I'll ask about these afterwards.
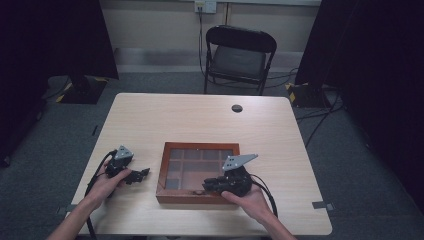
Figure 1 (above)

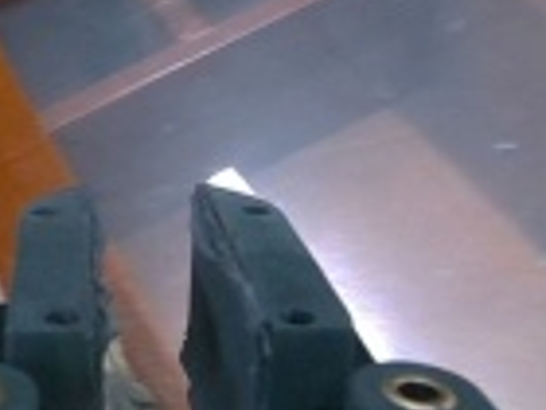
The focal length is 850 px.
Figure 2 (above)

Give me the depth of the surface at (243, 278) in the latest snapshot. 8.8 cm
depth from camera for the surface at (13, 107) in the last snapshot 18.9 cm
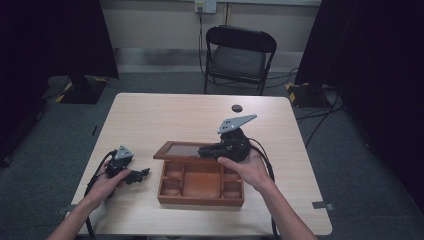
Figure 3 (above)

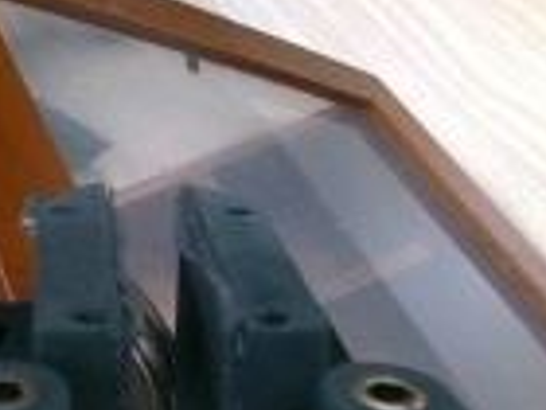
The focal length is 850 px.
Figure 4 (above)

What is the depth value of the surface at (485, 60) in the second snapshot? 20.8 cm
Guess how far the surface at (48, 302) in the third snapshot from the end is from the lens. 8.0 cm
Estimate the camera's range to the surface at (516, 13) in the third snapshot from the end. 21.5 cm
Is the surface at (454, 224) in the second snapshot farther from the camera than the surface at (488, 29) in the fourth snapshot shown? no
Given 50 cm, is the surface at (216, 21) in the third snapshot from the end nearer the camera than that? yes
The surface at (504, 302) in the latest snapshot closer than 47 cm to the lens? yes
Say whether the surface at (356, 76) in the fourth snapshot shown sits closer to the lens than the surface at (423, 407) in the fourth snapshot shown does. no
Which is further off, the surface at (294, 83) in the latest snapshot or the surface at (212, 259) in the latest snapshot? the surface at (294, 83) in the latest snapshot
